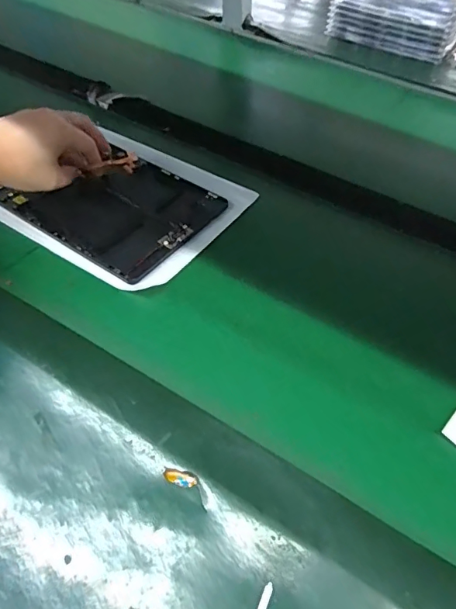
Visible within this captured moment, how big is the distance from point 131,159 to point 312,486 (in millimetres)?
429

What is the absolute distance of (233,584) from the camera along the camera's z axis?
280mm

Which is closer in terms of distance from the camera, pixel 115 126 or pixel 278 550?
pixel 278 550

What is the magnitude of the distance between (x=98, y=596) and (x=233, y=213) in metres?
0.37

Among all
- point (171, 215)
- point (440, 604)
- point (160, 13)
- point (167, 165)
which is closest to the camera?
point (440, 604)

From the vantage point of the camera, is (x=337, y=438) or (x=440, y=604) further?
(x=337, y=438)

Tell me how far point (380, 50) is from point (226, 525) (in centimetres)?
87.1

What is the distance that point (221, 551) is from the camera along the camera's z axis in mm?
291

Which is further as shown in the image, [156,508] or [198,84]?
[198,84]

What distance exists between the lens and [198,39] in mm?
943

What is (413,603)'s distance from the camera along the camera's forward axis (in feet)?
0.87

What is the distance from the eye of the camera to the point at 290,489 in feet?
1.02

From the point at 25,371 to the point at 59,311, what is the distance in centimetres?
6.2

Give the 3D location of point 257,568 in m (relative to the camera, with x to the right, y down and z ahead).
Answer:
(0.019, 0.165, 0.284)

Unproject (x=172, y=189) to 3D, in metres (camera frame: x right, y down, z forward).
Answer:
(-0.063, -0.133, 0.533)

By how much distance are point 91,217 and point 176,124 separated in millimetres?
191

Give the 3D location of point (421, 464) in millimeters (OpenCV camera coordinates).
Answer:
(144, 119, 328)

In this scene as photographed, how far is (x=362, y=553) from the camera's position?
28.5cm

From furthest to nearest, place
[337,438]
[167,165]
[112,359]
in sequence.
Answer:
1. [167,165]
2. [112,359]
3. [337,438]

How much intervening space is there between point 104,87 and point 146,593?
2.089 ft

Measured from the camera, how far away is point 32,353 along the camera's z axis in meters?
0.39

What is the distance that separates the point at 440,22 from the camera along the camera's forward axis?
77.0 centimetres

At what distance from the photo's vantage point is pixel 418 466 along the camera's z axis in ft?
1.07
